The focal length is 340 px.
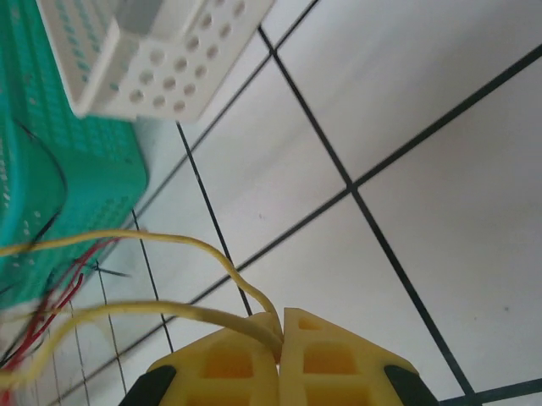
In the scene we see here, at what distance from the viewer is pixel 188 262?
255 millimetres

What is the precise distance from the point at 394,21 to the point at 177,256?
0.213 m

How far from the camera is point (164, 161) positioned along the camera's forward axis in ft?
0.918

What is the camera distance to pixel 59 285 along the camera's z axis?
1.191 ft

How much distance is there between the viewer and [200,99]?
0.233m

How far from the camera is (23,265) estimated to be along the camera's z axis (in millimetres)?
271

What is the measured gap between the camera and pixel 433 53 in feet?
0.466

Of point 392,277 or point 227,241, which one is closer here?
point 392,277

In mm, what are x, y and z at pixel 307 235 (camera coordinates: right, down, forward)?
(20, 16, 183)

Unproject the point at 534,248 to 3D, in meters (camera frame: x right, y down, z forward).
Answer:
(0.094, 0.015, 0.118)

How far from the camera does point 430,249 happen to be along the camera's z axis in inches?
5.55

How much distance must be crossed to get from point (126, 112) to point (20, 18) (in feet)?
0.522

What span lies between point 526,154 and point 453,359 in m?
0.085

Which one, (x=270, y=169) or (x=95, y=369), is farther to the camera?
(x=95, y=369)

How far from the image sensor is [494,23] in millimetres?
128

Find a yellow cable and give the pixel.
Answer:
(170, 238)

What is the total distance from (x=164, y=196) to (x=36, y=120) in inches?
4.01

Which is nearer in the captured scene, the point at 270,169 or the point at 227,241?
the point at 270,169
